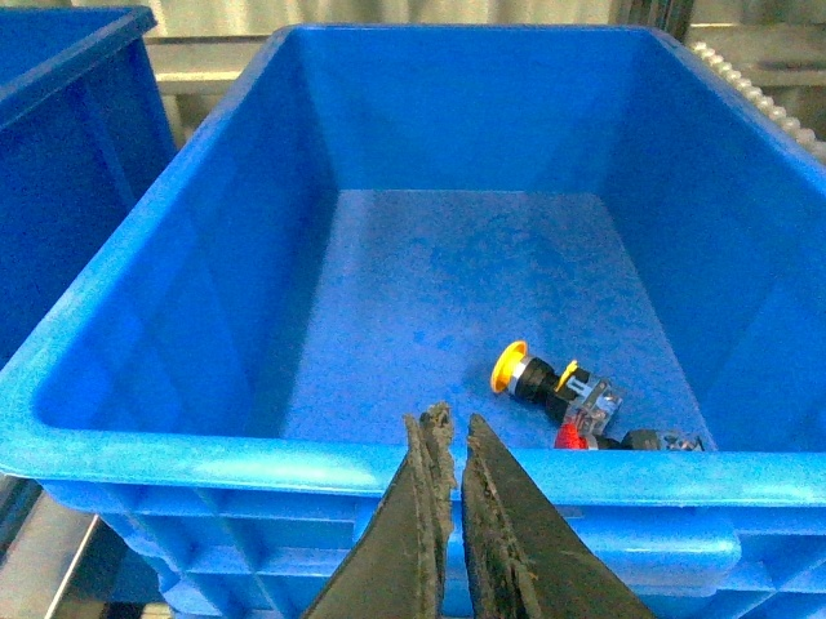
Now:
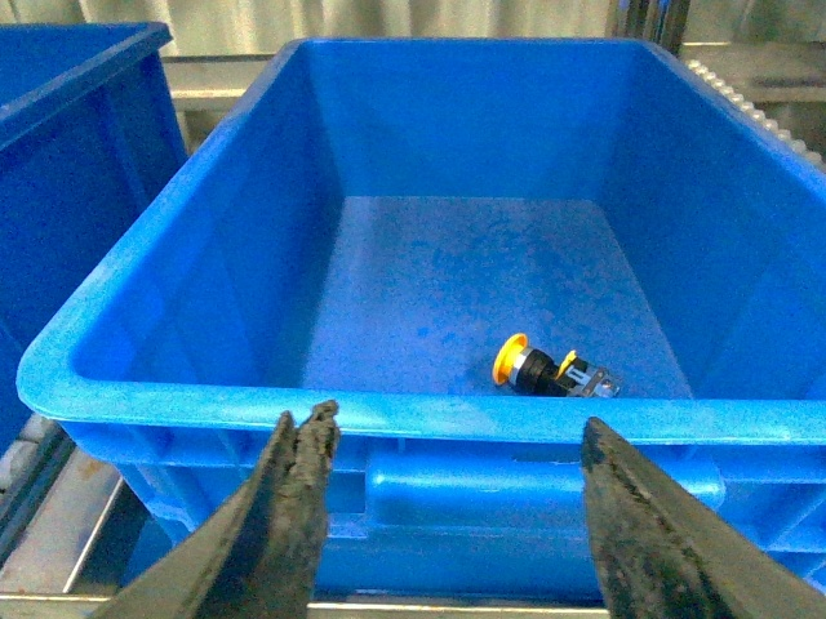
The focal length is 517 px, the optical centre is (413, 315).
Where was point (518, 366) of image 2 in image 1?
[517, 376]
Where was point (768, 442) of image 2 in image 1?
[789, 503]
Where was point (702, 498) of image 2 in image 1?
[716, 557]
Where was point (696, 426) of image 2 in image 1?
[711, 485]
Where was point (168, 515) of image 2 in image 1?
[149, 551]
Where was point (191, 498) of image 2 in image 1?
[170, 541]
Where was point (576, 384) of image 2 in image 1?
[577, 396]
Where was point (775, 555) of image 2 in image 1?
[782, 593]
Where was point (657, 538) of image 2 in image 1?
on the gripper
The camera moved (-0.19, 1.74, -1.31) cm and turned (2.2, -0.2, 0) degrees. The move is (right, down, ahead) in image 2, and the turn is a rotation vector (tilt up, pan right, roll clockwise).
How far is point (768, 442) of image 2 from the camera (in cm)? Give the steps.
Match in image 1: (789, 503)
Lens distortion: small
Without the rotation = (789, 503) rotated by (-2.2, 0.2, 0) degrees = (797, 526)
Shift in y = 526 - 442 = 84 px
Pixels from centre = 526 - 315 = 211 px
Depth = (focal length * move down - pixels from centre * move ahead) / shift = (517 * 1.74 - 211 * (-1.31)) / 84 = (899.58 - (-276.41)) / 84 = 1175.99 / 84 = 14.0 cm
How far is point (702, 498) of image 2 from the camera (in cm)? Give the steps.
Match in image 1: (716, 557)
Lens distortion: small
Without the rotation = (716, 557) rotated by (-2.2, 0.2, 0) degrees = (724, 582)
Shift in y = 582 - 498 = 84 px
Pixels from centre = 582 - 315 = 267 px
Depth = (focal length * move down - pixels from centre * move ahead) / shift = (517 * 1.74 - 267 * (-1.31)) / 84 = (899.58 - (-349.77)) / 84 = 1249.35 / 84 = 14.9 cm
